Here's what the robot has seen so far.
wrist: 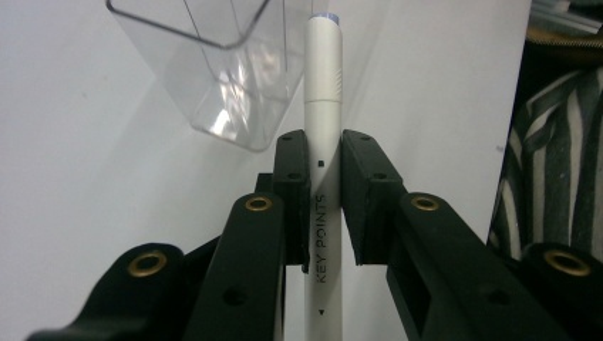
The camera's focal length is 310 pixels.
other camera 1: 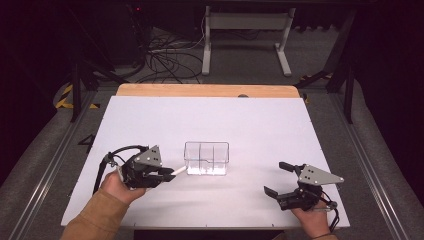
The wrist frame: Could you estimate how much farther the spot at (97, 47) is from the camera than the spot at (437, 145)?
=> 33 mm behind.
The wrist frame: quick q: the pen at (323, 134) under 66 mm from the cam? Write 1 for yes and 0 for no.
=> 0
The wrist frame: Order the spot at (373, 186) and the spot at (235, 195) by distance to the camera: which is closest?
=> That's the spot at (373, 186).
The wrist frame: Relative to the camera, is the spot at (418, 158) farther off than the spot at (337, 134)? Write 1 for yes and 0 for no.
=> 1
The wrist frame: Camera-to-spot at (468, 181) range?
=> Its depth is about 202 mm.
